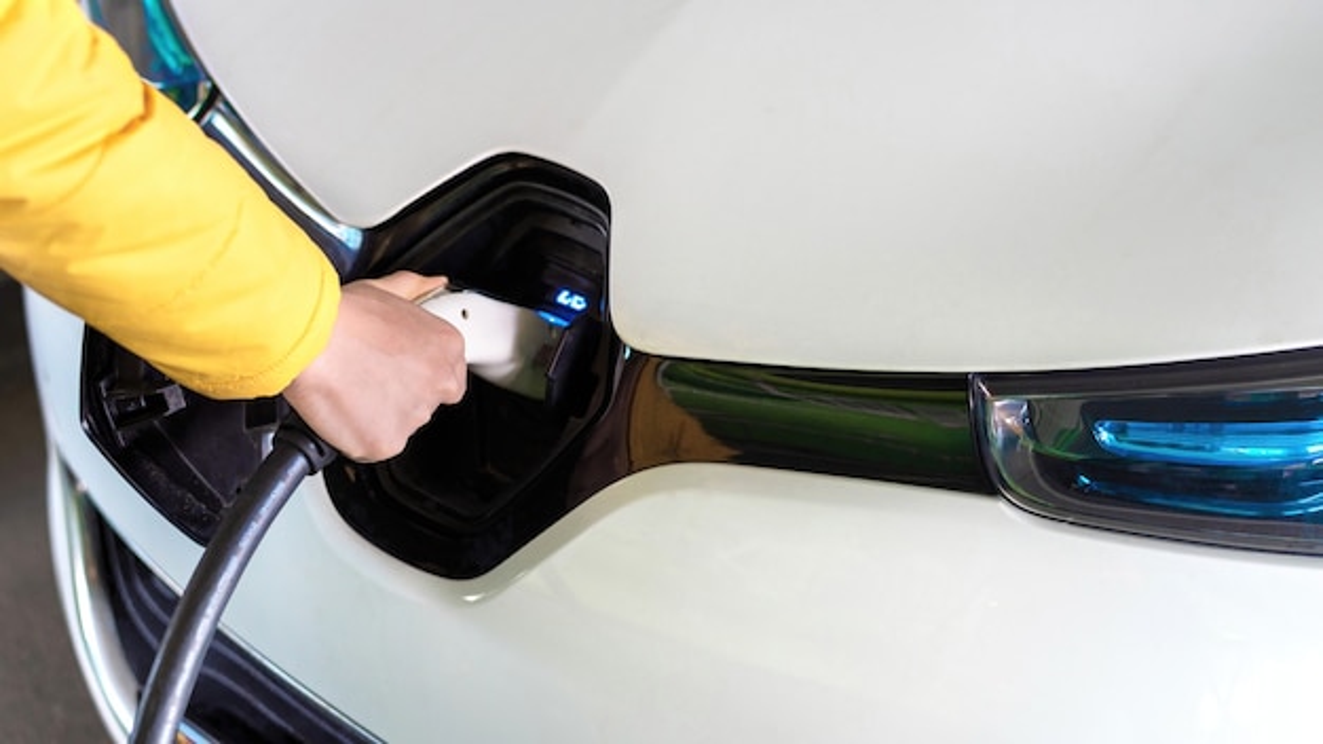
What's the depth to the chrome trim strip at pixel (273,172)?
1135 mm
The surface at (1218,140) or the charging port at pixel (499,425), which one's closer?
the surface at (1218,140)
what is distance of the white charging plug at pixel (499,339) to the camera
1074 mm
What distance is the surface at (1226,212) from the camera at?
930 mm
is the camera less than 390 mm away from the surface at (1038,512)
no
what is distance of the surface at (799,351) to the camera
981 mm
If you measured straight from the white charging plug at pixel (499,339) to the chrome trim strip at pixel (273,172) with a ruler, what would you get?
175 mm
